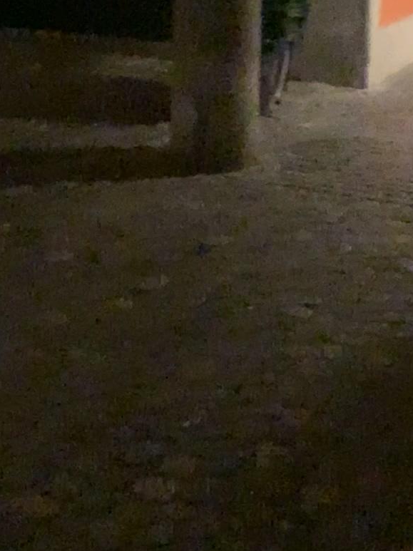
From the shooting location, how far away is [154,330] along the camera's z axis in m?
3.47

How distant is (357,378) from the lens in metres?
3.22

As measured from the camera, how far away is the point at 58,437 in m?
2.88

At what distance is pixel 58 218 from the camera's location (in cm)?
440

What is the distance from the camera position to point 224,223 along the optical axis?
4403 mm

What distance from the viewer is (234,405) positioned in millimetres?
3058

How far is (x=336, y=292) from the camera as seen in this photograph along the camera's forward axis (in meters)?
3.79

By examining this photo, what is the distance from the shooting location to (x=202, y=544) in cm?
247
